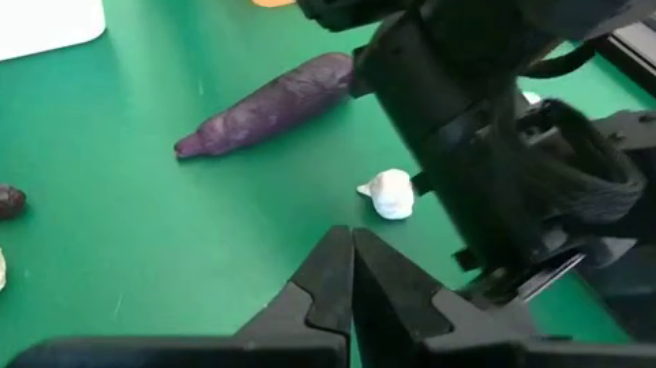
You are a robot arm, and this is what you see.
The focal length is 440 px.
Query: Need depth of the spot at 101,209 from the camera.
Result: approx. 298 millimetres
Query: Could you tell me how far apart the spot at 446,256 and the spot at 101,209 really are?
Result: approx. 240 millimetres
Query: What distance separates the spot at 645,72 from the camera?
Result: approx. 446 millimetres
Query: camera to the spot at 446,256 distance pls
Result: approx. 312 millimetres
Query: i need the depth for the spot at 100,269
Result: approx. 275 millimetres
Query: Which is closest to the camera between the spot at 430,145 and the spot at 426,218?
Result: the spot at 430,145
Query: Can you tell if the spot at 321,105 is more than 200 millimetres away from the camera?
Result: yes
